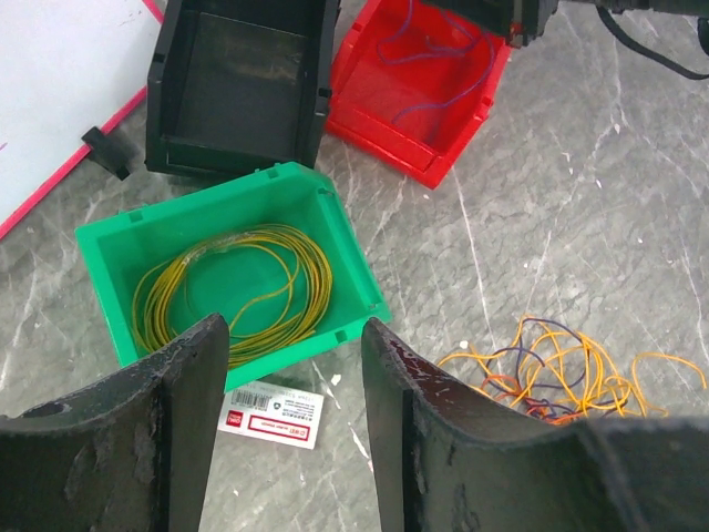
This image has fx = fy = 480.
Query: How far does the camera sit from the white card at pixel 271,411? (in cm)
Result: 32.7
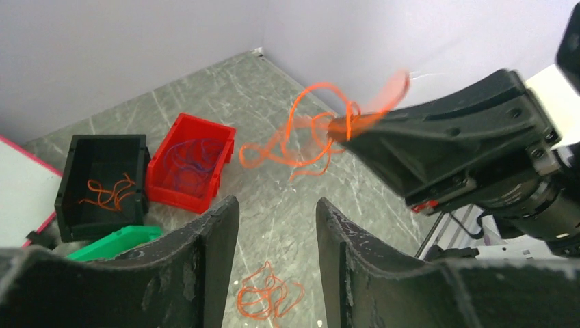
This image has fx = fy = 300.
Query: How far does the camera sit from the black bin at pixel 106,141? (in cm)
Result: 53.6
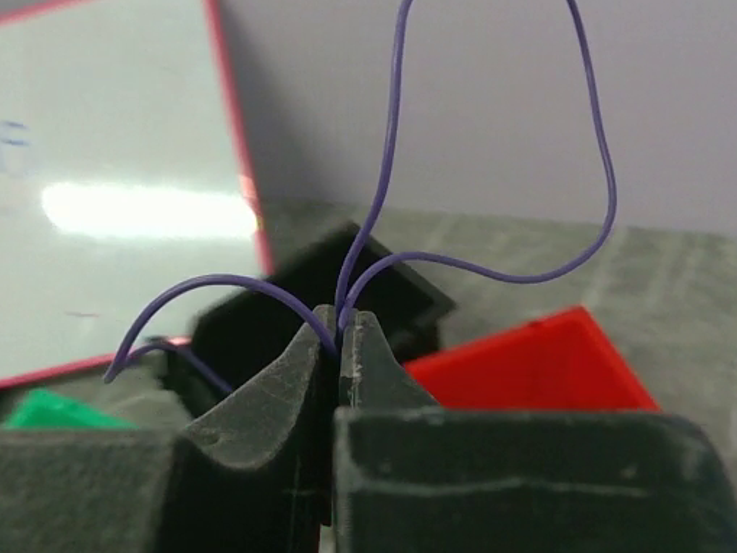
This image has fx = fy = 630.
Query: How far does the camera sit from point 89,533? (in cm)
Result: 3.1
